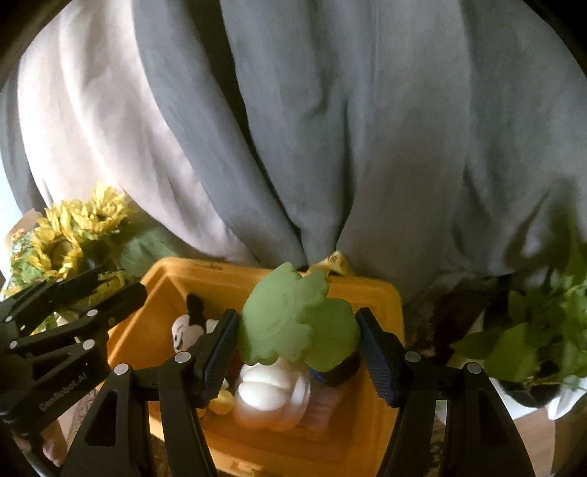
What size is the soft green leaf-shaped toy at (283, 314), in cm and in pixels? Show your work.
Actual size ≈ 5.6 cm
Edge pixels: (242, 311), (356, 321)
Size in the image = sqrt((356 - 242)^2 + (321 - 311)^2) = 114 px
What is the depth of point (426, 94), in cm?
9.0
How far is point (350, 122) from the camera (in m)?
0.160
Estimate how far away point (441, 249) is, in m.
0.191
